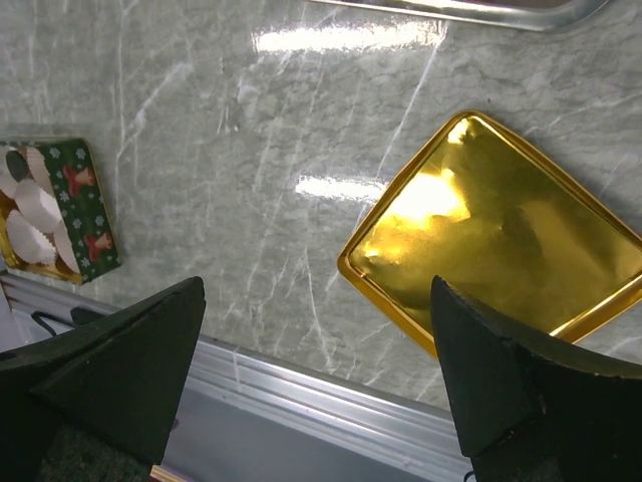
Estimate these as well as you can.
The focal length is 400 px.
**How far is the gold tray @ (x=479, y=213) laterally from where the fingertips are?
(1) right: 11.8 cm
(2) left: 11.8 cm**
(1) right: 11.8 cm

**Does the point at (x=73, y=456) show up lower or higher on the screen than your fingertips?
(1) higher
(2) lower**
(2) lower

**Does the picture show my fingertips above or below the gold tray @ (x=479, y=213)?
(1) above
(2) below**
(2) below

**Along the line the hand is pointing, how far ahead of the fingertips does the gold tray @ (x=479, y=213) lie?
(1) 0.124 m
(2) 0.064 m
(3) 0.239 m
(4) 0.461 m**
(1) 0.124 m

